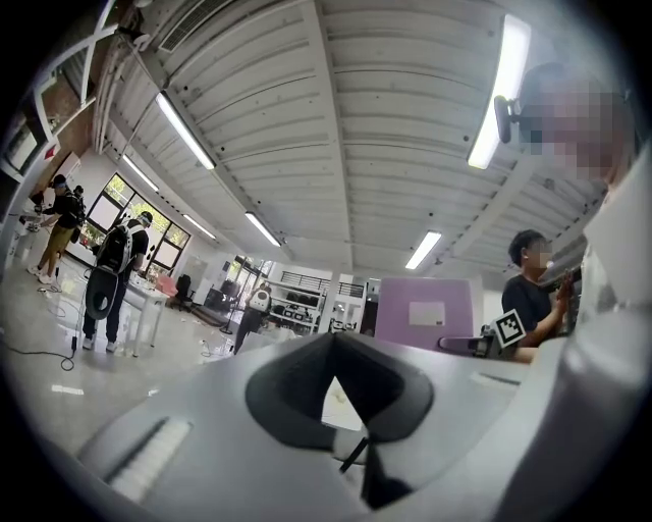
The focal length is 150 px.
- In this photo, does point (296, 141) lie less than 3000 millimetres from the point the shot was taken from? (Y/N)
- Y
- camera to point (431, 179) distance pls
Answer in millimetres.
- 1531 millimetres
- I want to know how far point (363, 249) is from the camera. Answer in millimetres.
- 3487 millimetres
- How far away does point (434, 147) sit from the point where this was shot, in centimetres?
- 118.3 centimetres
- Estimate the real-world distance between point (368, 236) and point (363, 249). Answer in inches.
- 22.8 inches
